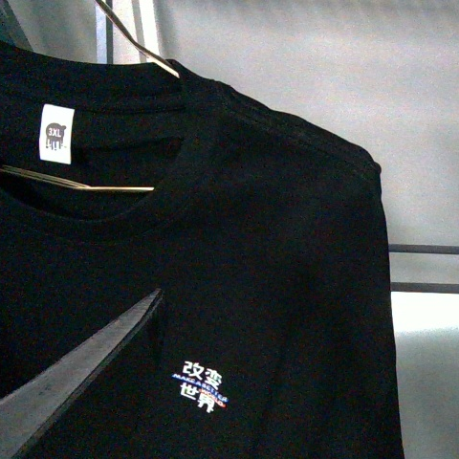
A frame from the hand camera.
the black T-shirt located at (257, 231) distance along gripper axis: 0.137 metres
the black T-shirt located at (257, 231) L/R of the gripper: left
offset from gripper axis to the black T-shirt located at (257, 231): left 0.027 metres; down 0.055 metres
